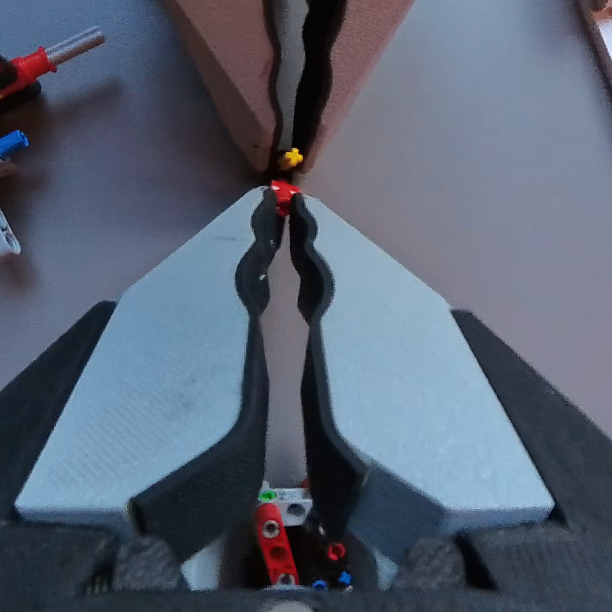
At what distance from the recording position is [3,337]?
169mm

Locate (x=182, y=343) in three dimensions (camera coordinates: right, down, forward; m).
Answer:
(-0.020, 0.005, 0.088)

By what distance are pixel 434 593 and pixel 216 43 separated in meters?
0.11

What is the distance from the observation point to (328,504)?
3.10 inches

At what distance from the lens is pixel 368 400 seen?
8.0 centimetres

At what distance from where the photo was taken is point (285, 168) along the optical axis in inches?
6.13

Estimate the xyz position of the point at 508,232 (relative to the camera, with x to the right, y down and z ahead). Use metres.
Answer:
(0.066, -0.025, 0.183)

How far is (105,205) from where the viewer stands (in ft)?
0.55

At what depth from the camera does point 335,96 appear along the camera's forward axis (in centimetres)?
14.0

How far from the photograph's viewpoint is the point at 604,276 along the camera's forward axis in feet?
0.62

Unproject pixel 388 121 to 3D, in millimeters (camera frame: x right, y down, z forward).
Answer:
(26, -60, 173)

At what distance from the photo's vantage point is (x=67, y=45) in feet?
0.46

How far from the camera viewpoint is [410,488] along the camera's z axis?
0.227 feet
